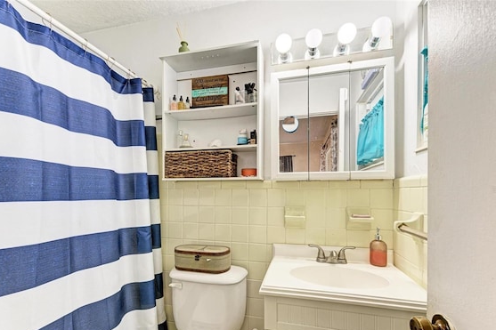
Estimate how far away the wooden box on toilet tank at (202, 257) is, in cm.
131.6
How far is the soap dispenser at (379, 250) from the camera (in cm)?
118.8
